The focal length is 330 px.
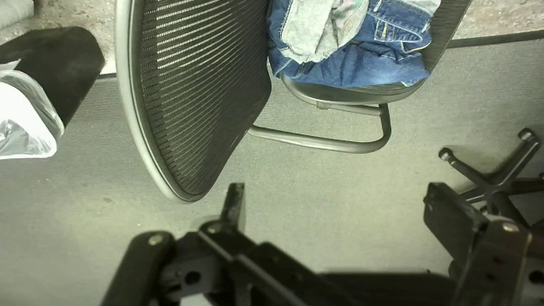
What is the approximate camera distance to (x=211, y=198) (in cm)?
201.5

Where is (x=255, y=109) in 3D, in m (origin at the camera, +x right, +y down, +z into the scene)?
(-0.036, -0.097, 0.741)

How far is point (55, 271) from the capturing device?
268.7 centimetres

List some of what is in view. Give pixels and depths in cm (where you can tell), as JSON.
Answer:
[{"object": "lined white bin", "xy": [3, 109], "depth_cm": 101.3}, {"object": "mesh chair", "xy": [199, 91]}]

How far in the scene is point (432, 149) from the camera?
1642 mm

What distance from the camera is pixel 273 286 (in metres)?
0.083

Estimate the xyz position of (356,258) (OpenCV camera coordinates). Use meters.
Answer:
(0.574, 0.722, 2.297)

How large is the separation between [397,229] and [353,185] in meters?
0.482

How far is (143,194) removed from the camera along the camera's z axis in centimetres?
203.2

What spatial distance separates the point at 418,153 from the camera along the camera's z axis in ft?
5.476

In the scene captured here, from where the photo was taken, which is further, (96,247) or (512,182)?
(96,247)

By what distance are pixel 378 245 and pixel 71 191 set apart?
196.0 centimetres

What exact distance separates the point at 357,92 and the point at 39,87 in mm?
960

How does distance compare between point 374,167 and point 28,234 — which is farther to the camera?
point 28,234

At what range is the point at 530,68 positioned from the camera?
1350 mm

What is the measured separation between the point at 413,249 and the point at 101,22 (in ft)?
7.037

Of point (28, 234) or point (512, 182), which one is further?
point (28, 234)

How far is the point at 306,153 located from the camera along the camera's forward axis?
1719mm
